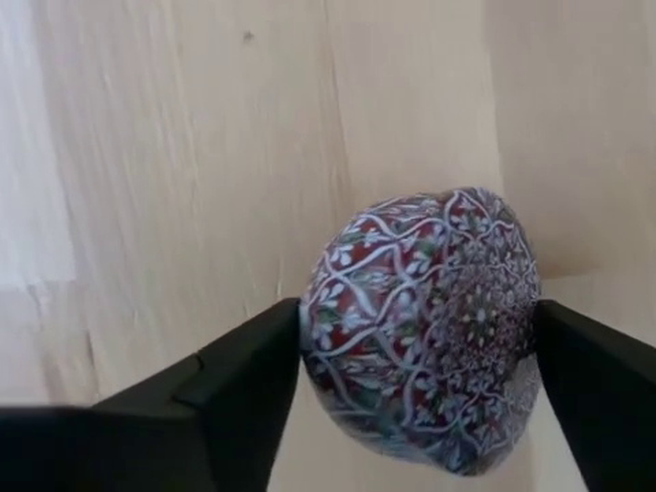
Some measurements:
Question: Width of the patterned red-and-white cup please. (in inches) Format: JSON
Answer: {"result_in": 2.1}

Question: How far off is the patterned red-and-white cup from whoever took this picture? (in inches) Format: JSON
Answer: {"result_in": 3.3}

